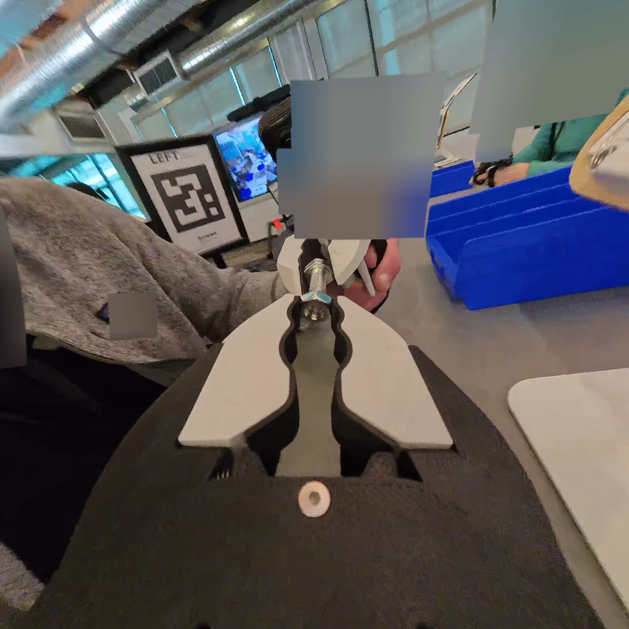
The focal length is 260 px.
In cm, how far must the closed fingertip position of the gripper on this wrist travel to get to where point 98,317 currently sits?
27.6

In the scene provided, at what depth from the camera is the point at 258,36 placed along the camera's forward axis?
145.98 inches

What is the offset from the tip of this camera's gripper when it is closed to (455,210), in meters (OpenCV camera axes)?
(0.247, -0.175, 0.318)

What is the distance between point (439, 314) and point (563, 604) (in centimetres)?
35.3

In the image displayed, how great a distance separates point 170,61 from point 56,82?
1.375 metres

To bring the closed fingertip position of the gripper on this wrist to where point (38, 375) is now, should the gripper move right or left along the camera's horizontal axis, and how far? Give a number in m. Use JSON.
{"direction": "left", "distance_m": 0.246}

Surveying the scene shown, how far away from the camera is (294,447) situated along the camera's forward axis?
0.847 feet

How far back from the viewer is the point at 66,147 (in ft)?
12.829

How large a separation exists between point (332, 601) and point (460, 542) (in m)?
0.023

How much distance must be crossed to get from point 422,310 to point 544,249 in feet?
0.491

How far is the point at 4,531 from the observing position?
0.630ft

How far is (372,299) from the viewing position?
0.826ft

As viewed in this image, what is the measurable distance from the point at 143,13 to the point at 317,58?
236.2 cm

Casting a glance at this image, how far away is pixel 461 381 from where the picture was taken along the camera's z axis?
263mm

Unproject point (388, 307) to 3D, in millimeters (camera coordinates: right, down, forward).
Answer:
(118, -12, 423)

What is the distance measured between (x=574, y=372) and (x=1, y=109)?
537.7cm

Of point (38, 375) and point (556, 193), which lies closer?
point (38, 375)

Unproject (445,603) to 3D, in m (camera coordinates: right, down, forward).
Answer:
(0.019, 0.043, 0.039)

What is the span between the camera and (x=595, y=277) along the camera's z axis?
298 mm

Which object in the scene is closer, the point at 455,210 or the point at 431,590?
the point at 431,590

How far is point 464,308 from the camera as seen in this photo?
35.9 centimetres

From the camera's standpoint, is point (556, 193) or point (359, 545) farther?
point (556, 193)

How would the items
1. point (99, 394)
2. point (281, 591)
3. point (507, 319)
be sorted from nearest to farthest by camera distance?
point (281, 591) → point (99, 394) → point (507, 319)

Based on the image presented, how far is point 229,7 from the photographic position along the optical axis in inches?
131.89

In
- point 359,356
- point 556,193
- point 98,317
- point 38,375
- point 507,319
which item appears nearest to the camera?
point 359,356

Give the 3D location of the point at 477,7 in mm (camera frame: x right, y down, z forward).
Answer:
(2118, -3983, 3422)

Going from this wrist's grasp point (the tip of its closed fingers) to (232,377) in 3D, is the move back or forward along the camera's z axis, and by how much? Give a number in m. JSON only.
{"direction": "back", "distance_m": 0.064}
